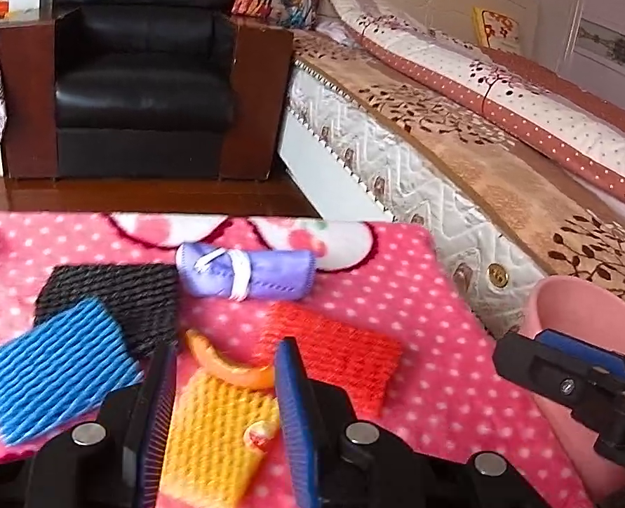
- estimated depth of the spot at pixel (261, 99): 1.319 m
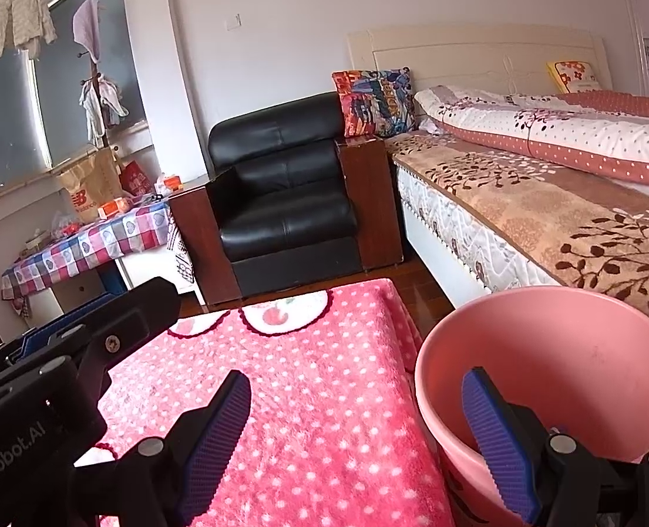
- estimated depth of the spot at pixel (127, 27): 1.618 m
